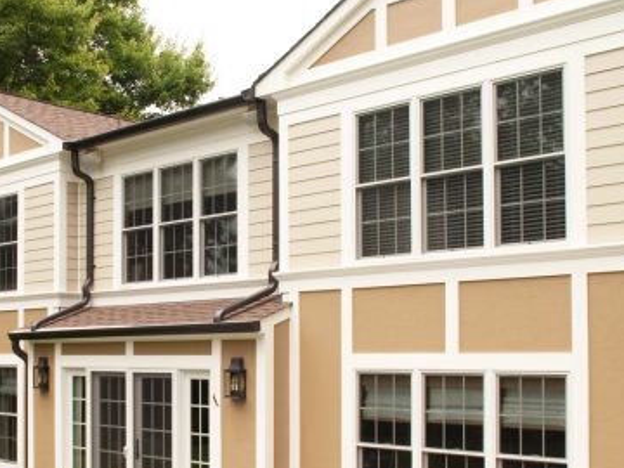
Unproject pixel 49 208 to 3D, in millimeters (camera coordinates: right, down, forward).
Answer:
(-4236, -410, 15274)

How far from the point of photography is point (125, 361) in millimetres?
13062

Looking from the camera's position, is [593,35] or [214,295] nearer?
[593,35]

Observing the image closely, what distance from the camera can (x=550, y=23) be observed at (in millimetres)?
9671

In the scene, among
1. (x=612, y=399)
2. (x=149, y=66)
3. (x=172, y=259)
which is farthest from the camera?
(x=149, y=66)

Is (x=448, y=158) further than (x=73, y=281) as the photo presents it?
No

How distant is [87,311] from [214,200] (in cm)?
309

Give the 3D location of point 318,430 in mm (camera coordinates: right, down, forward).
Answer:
(61, 2262, 11197)

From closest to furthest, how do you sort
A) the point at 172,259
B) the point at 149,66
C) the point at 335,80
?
the point at 335,80 → the point at 172,259 → the point at 149,66

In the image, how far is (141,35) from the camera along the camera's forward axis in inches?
1127

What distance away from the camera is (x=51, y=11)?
23163 millimetres

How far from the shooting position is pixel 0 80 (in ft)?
78.2

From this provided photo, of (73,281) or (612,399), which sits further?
(73,281)

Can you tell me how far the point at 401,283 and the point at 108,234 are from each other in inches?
238

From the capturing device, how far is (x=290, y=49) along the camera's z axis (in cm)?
1157

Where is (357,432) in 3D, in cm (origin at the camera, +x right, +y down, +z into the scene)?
(50, 220, 1086)

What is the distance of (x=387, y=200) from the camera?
10.8m

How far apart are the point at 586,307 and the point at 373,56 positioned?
3.58 metres

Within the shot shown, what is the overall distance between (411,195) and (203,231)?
3.87m

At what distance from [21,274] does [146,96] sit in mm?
13352

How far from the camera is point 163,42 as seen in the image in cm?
2971

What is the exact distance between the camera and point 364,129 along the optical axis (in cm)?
1110

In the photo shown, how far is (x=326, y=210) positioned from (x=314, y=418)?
2.41m
